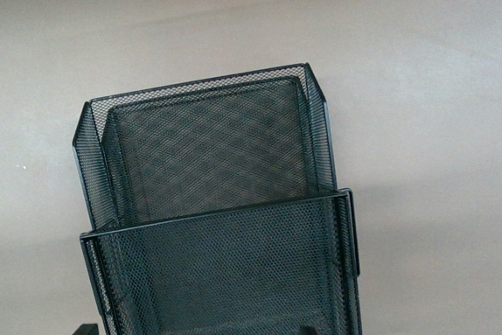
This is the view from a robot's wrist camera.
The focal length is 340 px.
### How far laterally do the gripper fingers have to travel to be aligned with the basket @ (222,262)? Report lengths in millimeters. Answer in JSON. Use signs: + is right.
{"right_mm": 11}

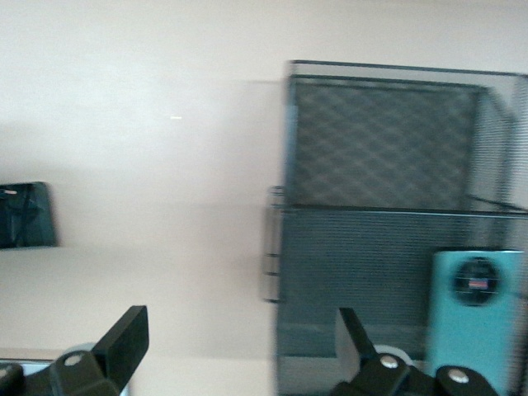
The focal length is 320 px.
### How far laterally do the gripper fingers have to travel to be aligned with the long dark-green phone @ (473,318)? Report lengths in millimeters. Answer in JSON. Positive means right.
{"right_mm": 194}

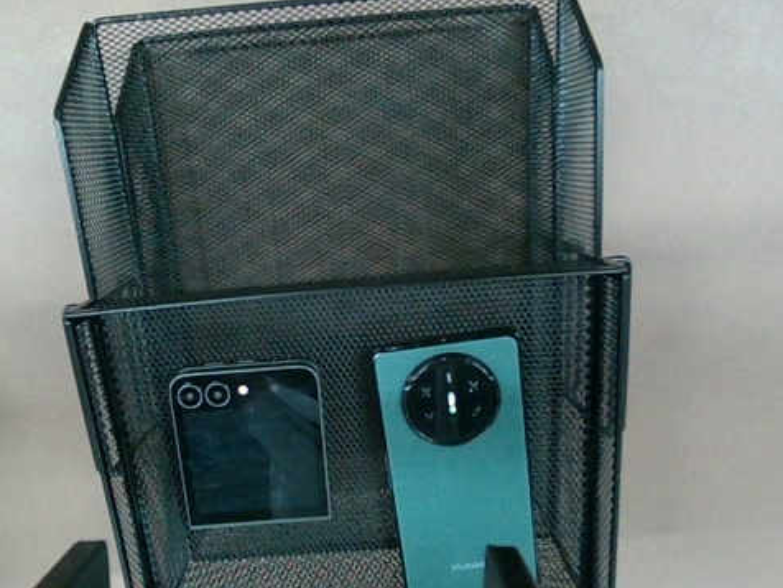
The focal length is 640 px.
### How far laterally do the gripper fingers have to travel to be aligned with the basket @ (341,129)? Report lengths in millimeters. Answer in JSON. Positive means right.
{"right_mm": 11}

